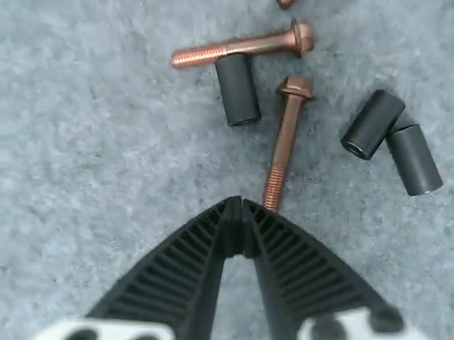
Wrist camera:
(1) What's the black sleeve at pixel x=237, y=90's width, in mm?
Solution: 16 millimeters, roughly.
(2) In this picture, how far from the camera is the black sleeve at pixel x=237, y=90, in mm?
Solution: The camera is 168 millimeters from the black sleeve at pixel x=237, y=90.
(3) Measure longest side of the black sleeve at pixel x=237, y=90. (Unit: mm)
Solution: Around 31 millimeters long.
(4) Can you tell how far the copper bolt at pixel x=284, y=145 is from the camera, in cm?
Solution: The camera is 17.4 centimeters from the copper bolt at pixel x=284, y=145.
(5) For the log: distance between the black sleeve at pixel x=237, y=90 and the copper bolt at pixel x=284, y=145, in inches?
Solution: Around 1.3 inches.
